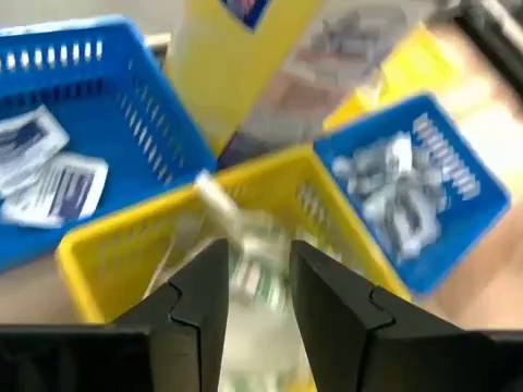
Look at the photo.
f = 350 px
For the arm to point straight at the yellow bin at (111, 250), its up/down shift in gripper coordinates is 28 mm down.
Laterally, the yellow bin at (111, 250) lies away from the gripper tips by 68 mm to the left.
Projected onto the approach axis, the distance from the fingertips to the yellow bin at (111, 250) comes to 57 mm.
